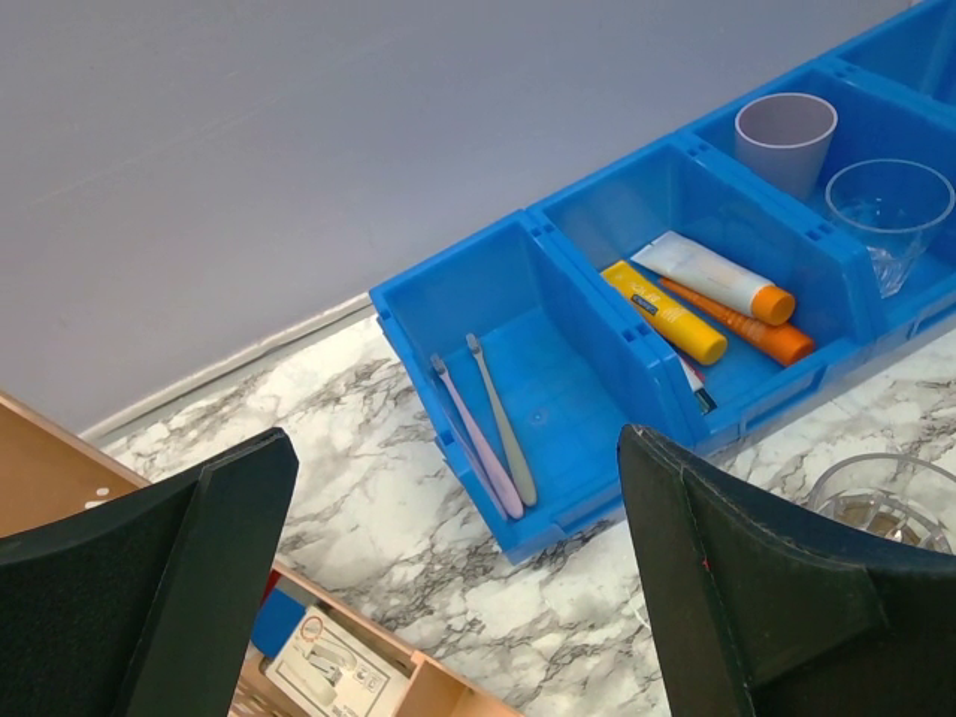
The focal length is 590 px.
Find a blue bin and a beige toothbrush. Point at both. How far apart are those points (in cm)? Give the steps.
Blue bin: at (575, 372), depth ≈ 52.4 cm
Beige toothbrush: at (523, 478), depth ≈ 46.9 cm
Difference across the image ≈ 9.8 cm
Depth difference = 52.4 - 46.9 = 5.5 cm
Distance = sqrt(difference across the image^2 + depth difference^2) = sqrt(9.8^2 + 5.5^2) = 11.2 cm
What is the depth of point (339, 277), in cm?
64.7
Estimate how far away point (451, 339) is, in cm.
55.7
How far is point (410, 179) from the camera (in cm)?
59.7
